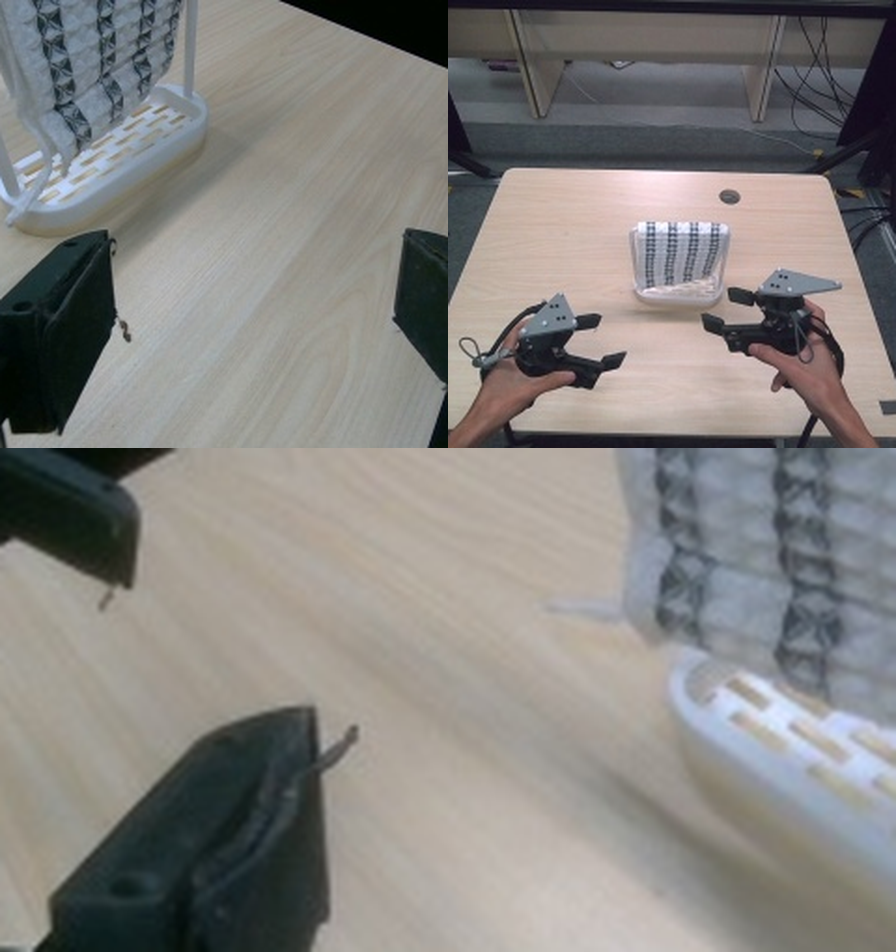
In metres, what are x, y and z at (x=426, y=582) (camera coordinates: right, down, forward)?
(-0.007, -0.047, 0.416)

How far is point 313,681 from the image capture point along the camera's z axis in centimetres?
39.0

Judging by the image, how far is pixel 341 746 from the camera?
0.35 metres

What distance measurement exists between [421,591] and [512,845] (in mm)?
138

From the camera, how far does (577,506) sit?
42.5 cm

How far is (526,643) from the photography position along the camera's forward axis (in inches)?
14.68

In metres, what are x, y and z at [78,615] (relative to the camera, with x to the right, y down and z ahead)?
(-0.161, -0.037, 0.468)

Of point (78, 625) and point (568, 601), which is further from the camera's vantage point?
point (78, 625)

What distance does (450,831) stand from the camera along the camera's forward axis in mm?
320

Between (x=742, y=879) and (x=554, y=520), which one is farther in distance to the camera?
(x=554, y=520)

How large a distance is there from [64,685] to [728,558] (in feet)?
0.98

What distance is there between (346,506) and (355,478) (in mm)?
23

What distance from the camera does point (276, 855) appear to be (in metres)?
0.08

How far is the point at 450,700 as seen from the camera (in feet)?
1.19

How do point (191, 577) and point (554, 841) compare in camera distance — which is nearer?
point (554, 841)

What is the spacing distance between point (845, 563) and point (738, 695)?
104 mm

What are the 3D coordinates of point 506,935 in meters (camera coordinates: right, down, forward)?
(0.017, 0.066, 0.287)

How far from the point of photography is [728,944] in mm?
265

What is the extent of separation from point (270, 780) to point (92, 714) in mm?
350

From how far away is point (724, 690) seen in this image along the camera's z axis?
1.023 feet

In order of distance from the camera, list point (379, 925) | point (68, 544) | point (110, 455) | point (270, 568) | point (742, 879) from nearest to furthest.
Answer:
point (68, 544), point (742, 879), point (379, 925), point (270, 568), point (110, 455)

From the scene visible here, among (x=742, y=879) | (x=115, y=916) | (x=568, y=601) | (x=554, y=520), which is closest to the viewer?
(x=115, y=916)

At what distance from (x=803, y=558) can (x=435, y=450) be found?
0.29 meters
